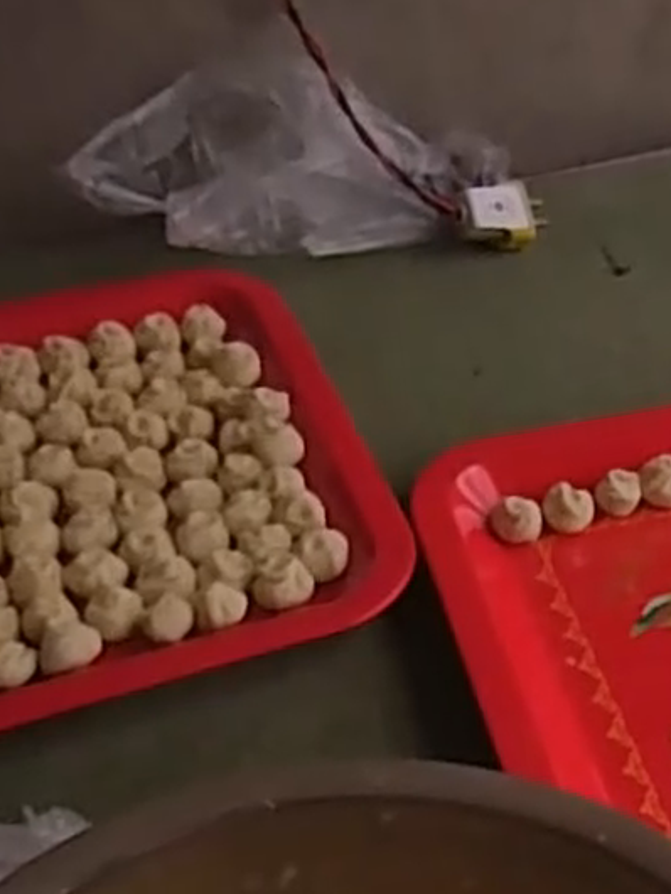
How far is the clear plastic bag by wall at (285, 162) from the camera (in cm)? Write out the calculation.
Edge pixels: (66, 176), (507, 159)
Physical size: about 25.3 cm
Size in pixels = sqrt((507 - 66)^2 + (176 - 159)^2) = 441 px
Focal length: about 1200 px
Depth = focal length * physical size / size in pixels = 1200 * 25.3 / 441 = 68.8 cm
